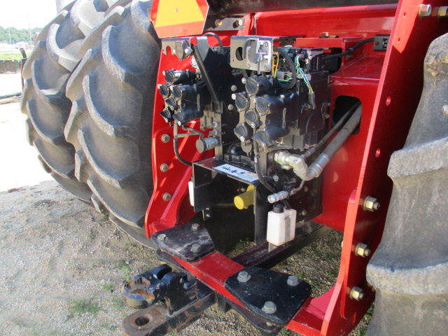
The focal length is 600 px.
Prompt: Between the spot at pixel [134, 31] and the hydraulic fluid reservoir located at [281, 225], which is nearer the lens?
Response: Going with the hydraulic fluid reservoir located at [281, 225].

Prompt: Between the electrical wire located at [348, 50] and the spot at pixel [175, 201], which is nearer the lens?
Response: Going with the electrical wire located at [348, 50].

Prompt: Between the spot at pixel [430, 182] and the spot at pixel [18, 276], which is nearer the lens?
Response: Going with the spot at pixel [430, 182].

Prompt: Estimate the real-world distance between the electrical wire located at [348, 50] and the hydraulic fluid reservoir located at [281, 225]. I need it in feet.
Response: Straight line: 2.8 feet.

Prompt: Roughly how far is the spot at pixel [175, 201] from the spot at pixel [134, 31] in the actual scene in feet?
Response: ~3.0 feet

